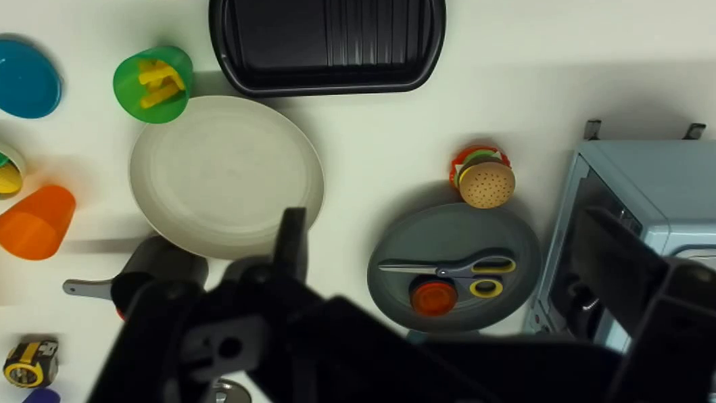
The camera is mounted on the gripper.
Depth comparison of the grey plate at pixel <456, 221> and the toy burger: the farther is the grey plate.
To fit around the green cup at pixel <128, 86>, the fingers should spread 3.2 inches.
Along the camera's viewing axis, the cream plate at pixel <226, 176> is 26.0 inches out.
Along the camera's viewing axis, the orange cup at pixel <37, 223> is 24.1 inches out.
